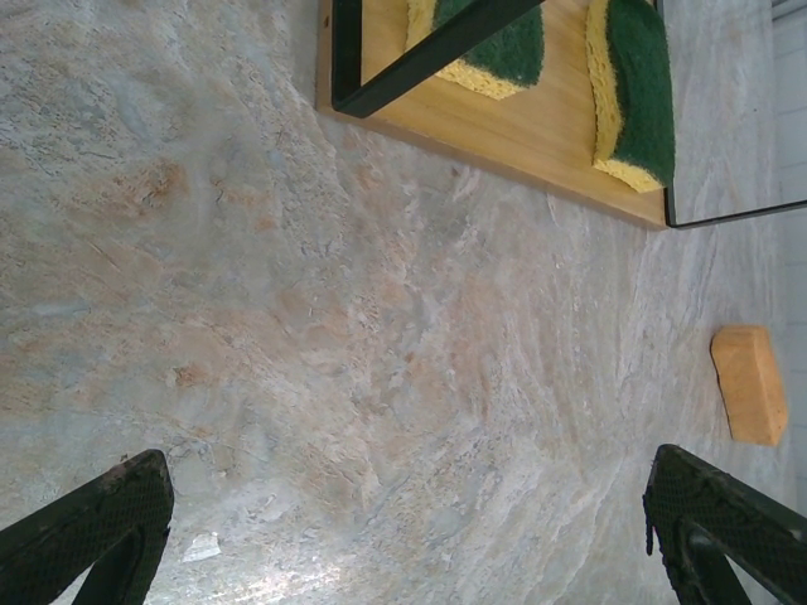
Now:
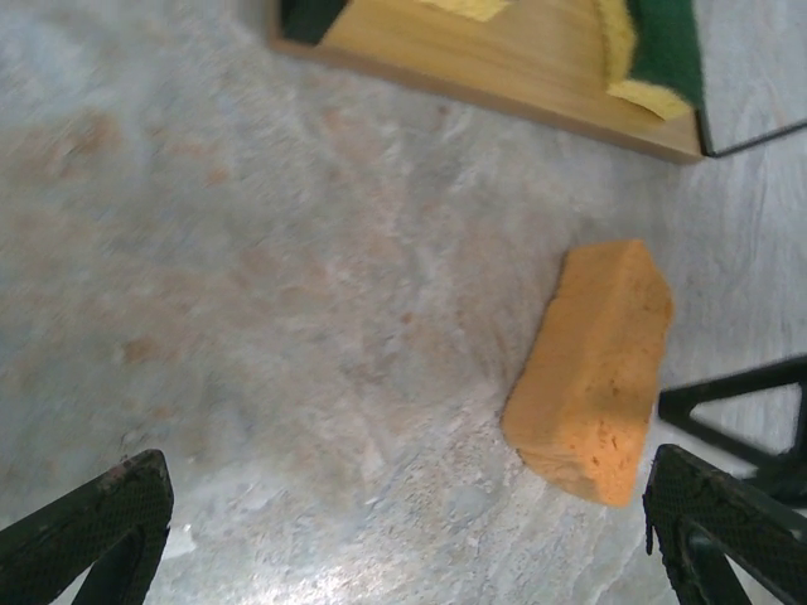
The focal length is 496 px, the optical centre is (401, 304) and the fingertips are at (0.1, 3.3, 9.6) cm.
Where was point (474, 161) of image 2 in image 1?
[477, 220]
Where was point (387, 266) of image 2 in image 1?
[397, 310]
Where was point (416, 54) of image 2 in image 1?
[440, 126]
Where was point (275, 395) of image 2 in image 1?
[296, 420]
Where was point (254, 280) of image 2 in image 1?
[287, 317]
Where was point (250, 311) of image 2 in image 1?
[282, 345]
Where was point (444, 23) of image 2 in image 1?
[466, 99]
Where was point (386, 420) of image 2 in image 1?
[385, 446]
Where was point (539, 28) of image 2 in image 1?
[542, 107]
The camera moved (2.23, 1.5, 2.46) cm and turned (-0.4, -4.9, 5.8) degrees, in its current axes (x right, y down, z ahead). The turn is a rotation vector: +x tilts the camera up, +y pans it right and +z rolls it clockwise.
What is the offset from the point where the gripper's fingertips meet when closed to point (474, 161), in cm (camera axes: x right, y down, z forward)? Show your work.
Same point in image 1: (477, 220)
Lens distortion: small
Corrected for the turn = (477, 220) rotated by (0.4, 4.9, -5.8) degrees = (512, 205)
Shift in y = 205 − 161 = 44 px
Pixels from centre = 205 − 304 = -99 px
Depth = (focal length × move down − pixels from centre × move ahead) ÷ shift = (496 × 1.5 − (-99) × 2.46) ÷ 44 = (744 − (-243.54)) ÷ 44 = 987.54 ÷ 44 = 22.4 cm
Right of the camera = (x − centre x) × depth ÷ focal length = (474 − 401) × 22.4 ÷ 496 = 3.3 cm
Down from the camera = (y − centre y) × depth ÷ focal length = (161 − 304) × 22.4 ÷ 496 = -6.5 cm
Offset = (right, down, depth) − fingertips = (3.3, -6.5, 22.4) − (0.1, 3.3, 9.6) = (3.2, -9.8, 12.8) cm
Between the fingers? no
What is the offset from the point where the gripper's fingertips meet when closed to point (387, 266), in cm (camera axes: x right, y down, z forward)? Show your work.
Same point in image 1: (397, 310)
Lens distortion: small
Corrected for the turn = (397, 310) rotated by (0.4, 4.9, -5.8) degrees = (440, 305)
Shift in x = 440 − 387 = 53 px
Pixels from centre = 440 − 401 = 39 px
Depth = (focal length × move right − pixels from centre × move ahead) ÷ shift = (496 × 2.23 − 39 × 2.46) ÷ 53 = (1106.08 − 95.94) ÷ 53 = 1010.14 ÷ 53 = 19.1 cm
Right of the camera = (x − centre x) × depth ÷ focal length = (387 − 401) × 19.1 ÷ 496 = -0.5 cm
Down from the camera = (y − centre y) × depth ÷ focal length = (266 − 304) × 19.1 ÷ 496 = -1.5 cm
Offset = (right, down, depth) − fingertips = (-0.5, -1.5, 19.1) − (0.1, 3.3, 9.6) = (-0.6, -4.8, 9.5) cm
Between the fingers? no
